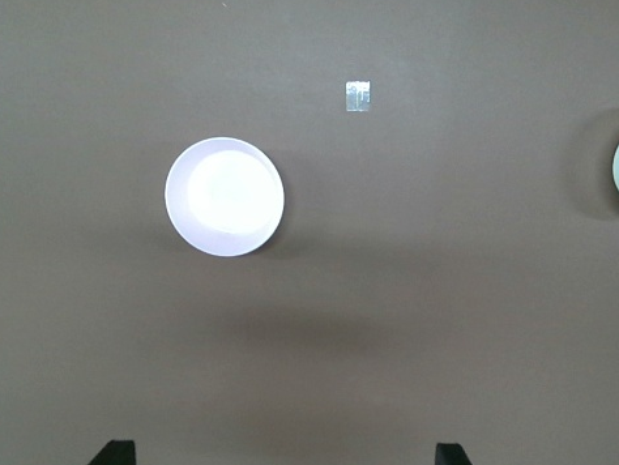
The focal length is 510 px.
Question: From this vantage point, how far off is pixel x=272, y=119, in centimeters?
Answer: 54 centimeters

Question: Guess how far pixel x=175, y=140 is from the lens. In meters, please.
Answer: 0.55 meters

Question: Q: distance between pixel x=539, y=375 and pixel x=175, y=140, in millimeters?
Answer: 496 millimeters

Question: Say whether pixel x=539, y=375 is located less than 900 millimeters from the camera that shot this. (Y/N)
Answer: Y

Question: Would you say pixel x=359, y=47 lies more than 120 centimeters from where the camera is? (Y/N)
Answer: N

